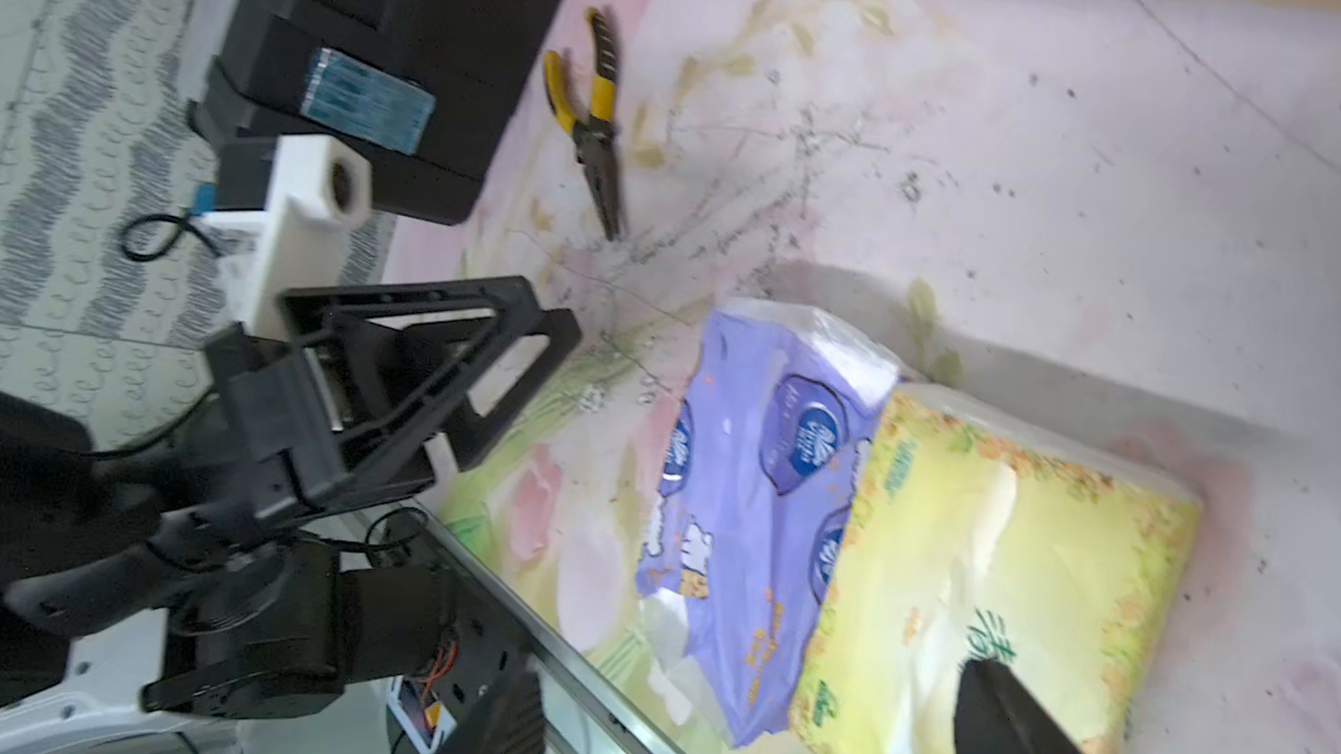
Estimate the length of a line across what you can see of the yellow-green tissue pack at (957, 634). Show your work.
Physical size ≈ 9.3 cm
Endpoints: (827, 587), (1131, 697)
Apparent size = √((1131 − 827)² + (697 − 587)²) = 323 px
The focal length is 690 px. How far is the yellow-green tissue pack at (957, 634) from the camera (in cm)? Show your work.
Depth = focal length × physical size / apparent size = 690 × 9.3 / 323 = 19.9 cm
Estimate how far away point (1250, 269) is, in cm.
22.2
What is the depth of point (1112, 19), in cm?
26.4
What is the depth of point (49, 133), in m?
0.518
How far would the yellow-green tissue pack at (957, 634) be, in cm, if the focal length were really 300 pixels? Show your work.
Depth = focal length × physical size / apparent size = 300 × 9.3 / 323 = 8.6 cm
